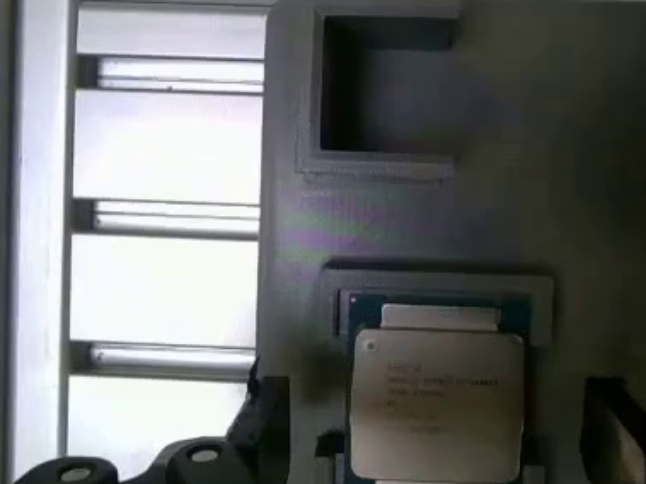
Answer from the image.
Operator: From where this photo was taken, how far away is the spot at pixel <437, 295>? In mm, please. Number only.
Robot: 165
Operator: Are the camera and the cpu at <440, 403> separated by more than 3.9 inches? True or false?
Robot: true
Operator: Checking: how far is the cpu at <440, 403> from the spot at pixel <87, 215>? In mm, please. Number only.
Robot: 109
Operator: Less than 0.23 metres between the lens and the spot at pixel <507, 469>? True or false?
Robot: true
